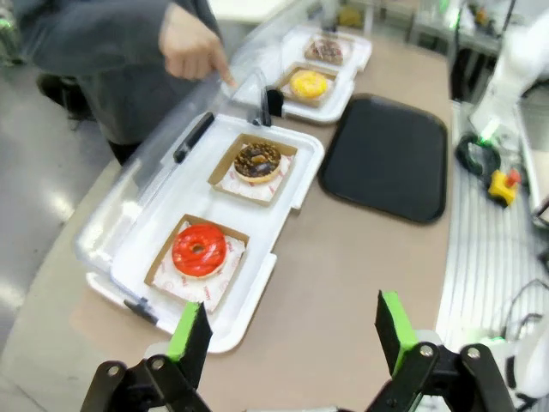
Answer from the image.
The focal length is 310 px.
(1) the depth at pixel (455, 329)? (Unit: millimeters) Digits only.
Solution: 540
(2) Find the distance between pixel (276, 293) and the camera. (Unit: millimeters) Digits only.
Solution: 482
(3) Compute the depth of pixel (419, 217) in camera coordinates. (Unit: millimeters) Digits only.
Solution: 548
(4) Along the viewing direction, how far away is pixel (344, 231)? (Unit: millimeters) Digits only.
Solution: 540
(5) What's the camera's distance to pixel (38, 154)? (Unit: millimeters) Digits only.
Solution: 1884
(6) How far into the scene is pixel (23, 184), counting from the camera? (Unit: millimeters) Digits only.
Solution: 1736
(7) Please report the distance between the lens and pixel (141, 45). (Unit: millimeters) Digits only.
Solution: 377
